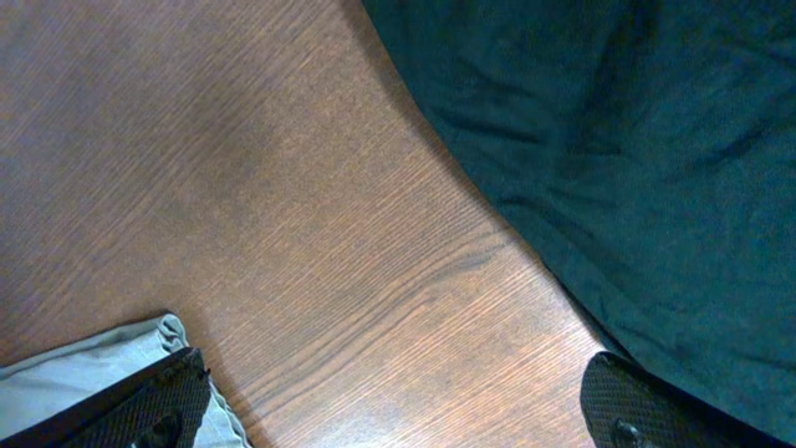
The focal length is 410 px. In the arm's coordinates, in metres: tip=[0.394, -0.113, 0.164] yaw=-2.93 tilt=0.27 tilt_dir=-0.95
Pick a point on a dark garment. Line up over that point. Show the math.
Dark garment: pixel (610, 106)
Going straight down, the gripper lands at: (424, 227)
Gap right in the image ~ 0.108 m
Gap up in the image ~ 0.076 m
Image right, in the arm's axes = (cos(yaw), sin(yaw)) = (cos(-2.93), sin(-2.93)) = (-0.978, -0.210)
Image up, in the arm's axes = (-sin(yaw), cos(yaw)) = (0.210, -0.978)
Move = gap right * image right + gap up * image up = 0.108 * (-0.978, -0.210) + 0.076 * (0.210, -0.978) = (-0.090, -0.097) m
Target = tip + move = (0.394, -0.113) + (-0.090, -0.097) = (0.304, -0.210) m
Distance to move = sqrt((-0.090)**2 + (-0.097)**2) = 0.132 m
Lined up before the move (within 0.02 m)? 0.132 >= 0.02, so no
